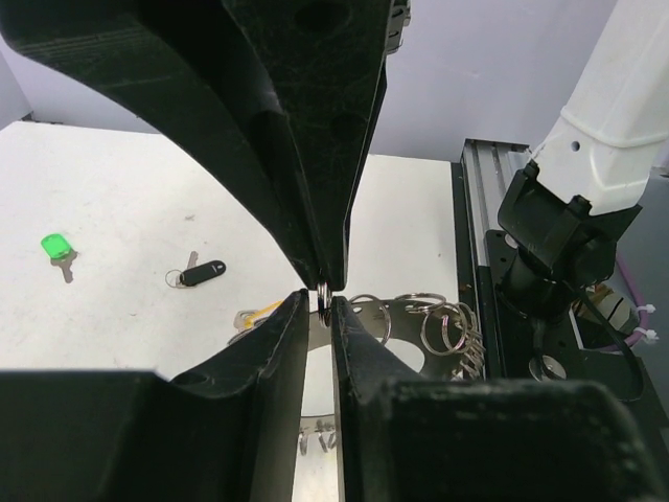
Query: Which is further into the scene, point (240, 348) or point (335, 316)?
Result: As for point (240, 348) and point (335, 316), the farther away is point (335, 316).
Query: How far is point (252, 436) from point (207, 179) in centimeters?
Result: The real-world distance between point (252, 436) and point (207, 179) is approximately 53.1 cm.
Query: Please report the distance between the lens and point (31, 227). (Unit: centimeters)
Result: Relative to the camera, point (31, 227) sits at a depth of 48.2 cm.
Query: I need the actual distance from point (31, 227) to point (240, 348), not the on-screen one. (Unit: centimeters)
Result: The vector from point (31, 227) to point (240, 348) has a length of 51.8 cm.
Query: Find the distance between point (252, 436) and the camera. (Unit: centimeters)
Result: The camera depth at point (252, 436) is 6.0 cm.
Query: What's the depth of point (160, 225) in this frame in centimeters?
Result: In this image, the depth of point (160, 225) is roughly 48.7 cm.
